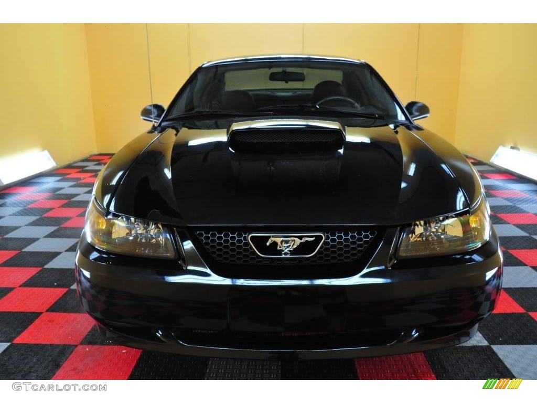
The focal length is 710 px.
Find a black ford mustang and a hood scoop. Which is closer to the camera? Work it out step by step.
Black ford mustang: pixel (288, 220), depth ≈ 298.9 cm
Hood scoop: pixel (285, 136), depth ≈ 353.8 cm
Depths: 298.9 < 353.8
Closer: black ford mustang
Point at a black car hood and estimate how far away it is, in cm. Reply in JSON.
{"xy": [289, 182], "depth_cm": 318.7}
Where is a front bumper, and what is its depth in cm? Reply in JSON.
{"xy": [291, 304], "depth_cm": 296.8}
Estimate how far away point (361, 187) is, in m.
3.154
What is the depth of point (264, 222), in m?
2.993
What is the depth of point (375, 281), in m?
2.962
